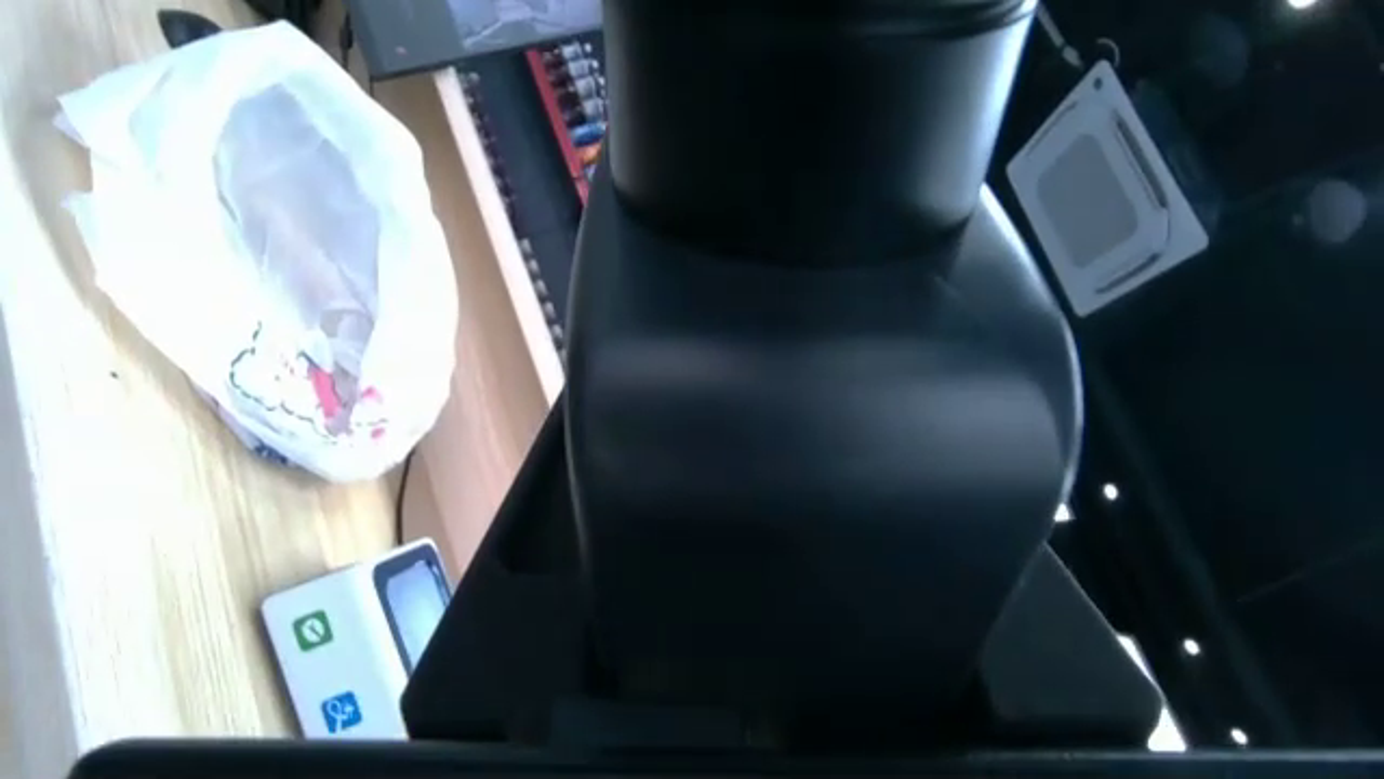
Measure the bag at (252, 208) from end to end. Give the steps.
Physical span ≈ 31.4 cm
Edge pixels: (120, 69), (440, 406)
Apparent span = √((440 - 120)² + (406 - 69)²) = 465 px
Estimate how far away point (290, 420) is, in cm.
43.1
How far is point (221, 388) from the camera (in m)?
0.397
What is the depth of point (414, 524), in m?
0.674
